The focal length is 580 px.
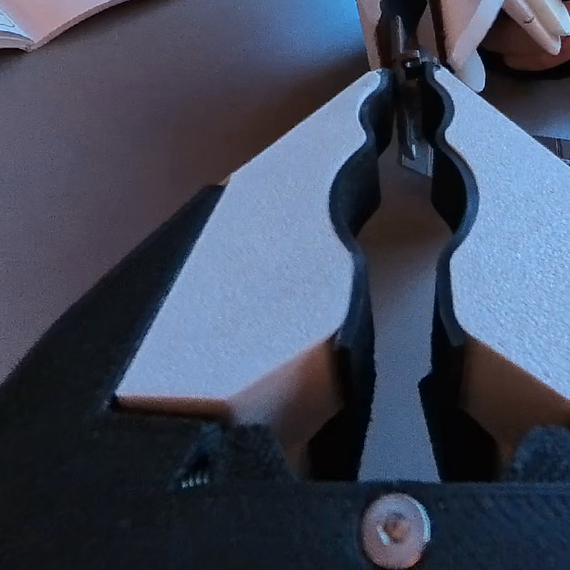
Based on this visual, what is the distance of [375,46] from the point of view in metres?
0.162

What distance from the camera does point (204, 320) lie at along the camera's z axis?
8.1cm

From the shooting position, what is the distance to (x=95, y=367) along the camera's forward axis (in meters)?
0.079

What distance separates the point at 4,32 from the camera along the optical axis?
21.7 centimetres

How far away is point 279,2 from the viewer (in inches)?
10.14

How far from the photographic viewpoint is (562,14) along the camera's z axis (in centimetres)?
17.1

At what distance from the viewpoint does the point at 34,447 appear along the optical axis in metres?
0.074
